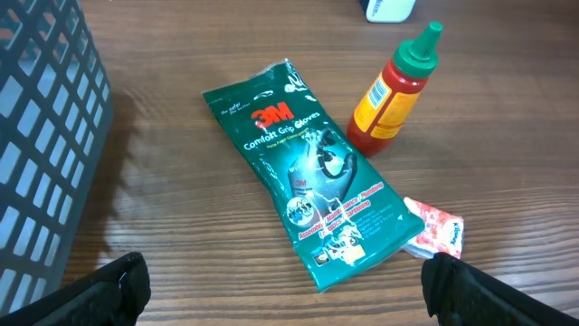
Estimate the camera's range to the surface at (111,310). -> The surface at (111,310) sits about 0.079 meters away.
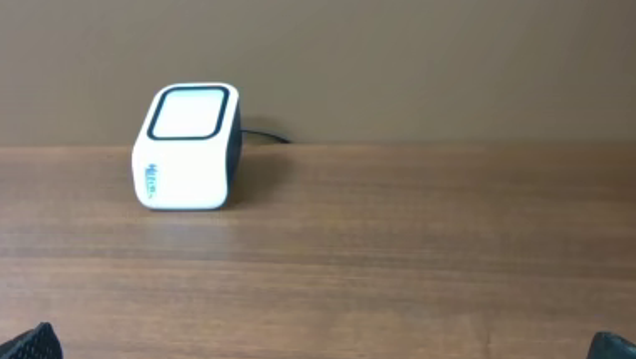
Estimate the camera's range to the surface at (563,306). -> The surface at (563,306) sits about 0.377 meters away.
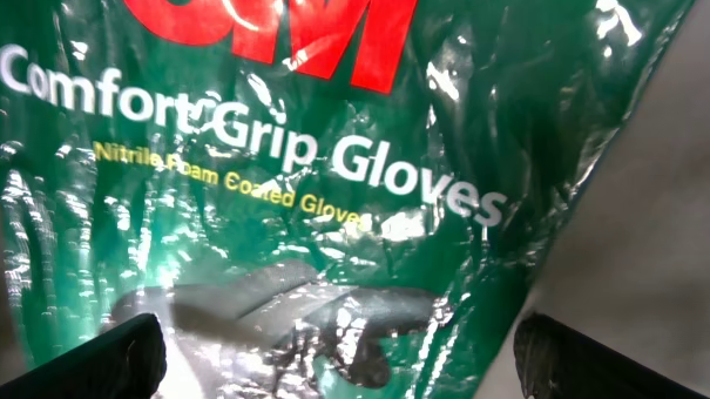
Estimate the camera's range to the surface at (229,36). -> The surface at (229,36) sits about 0.076 meters away.
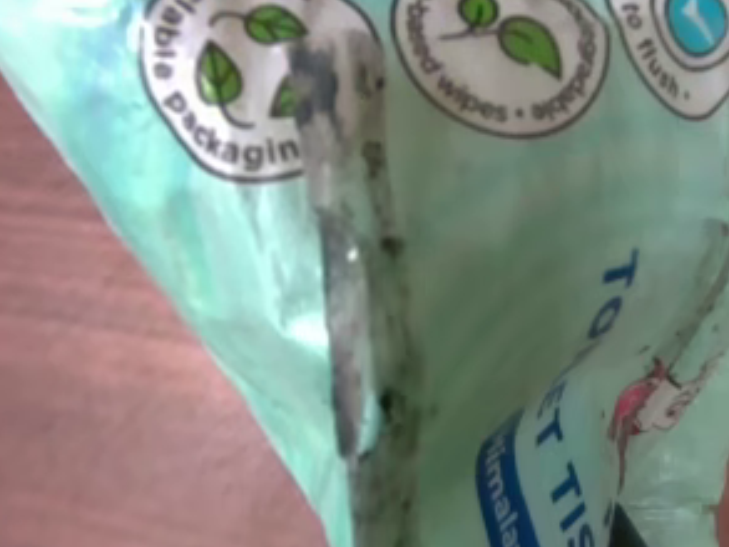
Estimate the camera's range to the surface at (143,488). -> The surface at (143,488) sits about 0.199 meters away.
